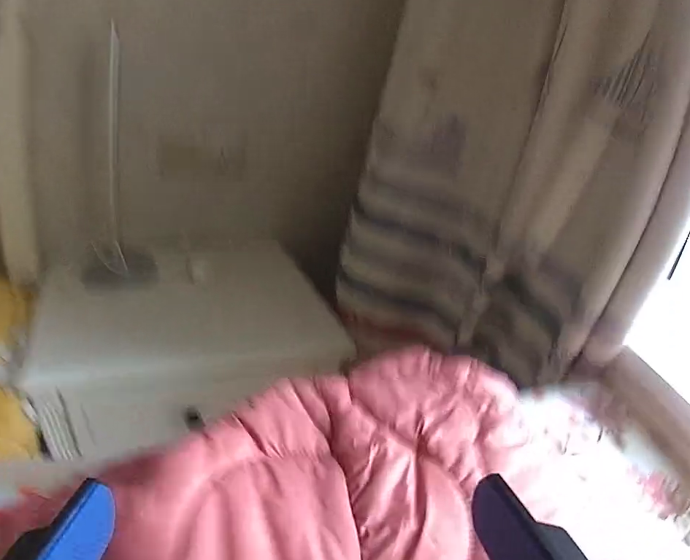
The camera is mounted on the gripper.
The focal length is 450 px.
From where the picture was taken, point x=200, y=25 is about seventy-two centimetres away.
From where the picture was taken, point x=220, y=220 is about ninety-two centimetres away.
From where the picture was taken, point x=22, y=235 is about seventy-one centimetres away.
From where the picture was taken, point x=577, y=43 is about forty-seven centimetres away.
